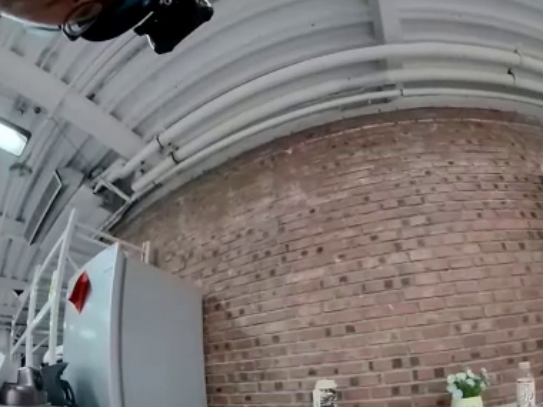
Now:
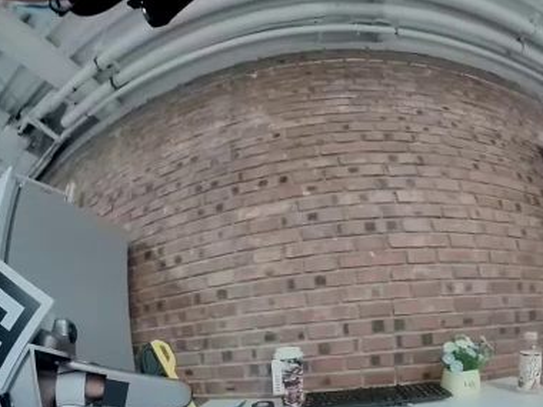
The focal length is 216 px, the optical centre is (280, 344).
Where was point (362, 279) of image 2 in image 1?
[383, 326]
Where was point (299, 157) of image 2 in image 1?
[331, 230]
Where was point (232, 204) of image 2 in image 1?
[281, 270]
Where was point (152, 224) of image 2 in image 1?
[220, 283]
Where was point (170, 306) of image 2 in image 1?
[235, 346]
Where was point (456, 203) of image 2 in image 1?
[461, 254]
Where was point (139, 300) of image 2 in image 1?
[210, 341]
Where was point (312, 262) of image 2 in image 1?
[343, 314]
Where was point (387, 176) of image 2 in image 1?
[401, 239]
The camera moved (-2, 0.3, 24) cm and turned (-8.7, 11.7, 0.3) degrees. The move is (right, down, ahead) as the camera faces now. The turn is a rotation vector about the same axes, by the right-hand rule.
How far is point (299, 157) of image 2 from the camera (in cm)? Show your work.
Same point in image 1: (331, 230)
Lens distortion: too large to triangulate
Depth by eye: about 67.1 cm
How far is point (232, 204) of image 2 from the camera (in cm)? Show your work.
Same point in image 1: (281, 270)
Lens distortion: too large to triangulate
Depth by eye: about 73.2 cm
